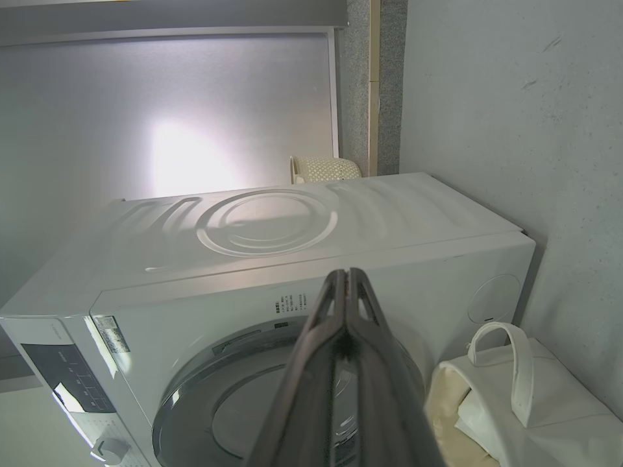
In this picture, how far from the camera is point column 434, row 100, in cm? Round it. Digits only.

86

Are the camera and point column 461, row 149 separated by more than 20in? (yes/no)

yes

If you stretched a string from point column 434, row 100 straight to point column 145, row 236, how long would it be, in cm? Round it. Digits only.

78

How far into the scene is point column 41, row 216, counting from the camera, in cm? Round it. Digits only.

127

